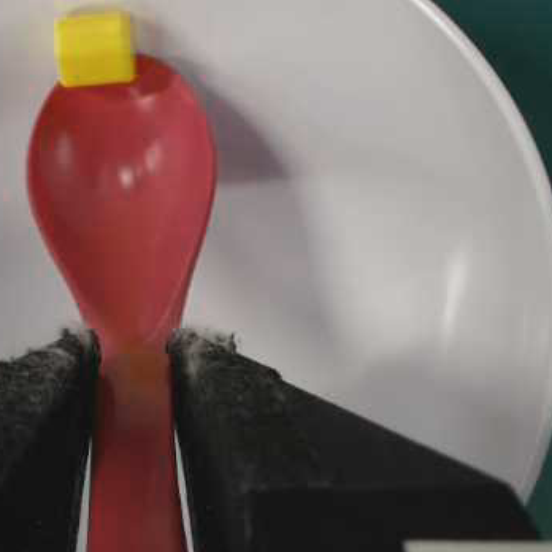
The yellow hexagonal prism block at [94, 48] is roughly 15mm across.
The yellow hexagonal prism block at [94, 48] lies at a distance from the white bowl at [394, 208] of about 67mm.
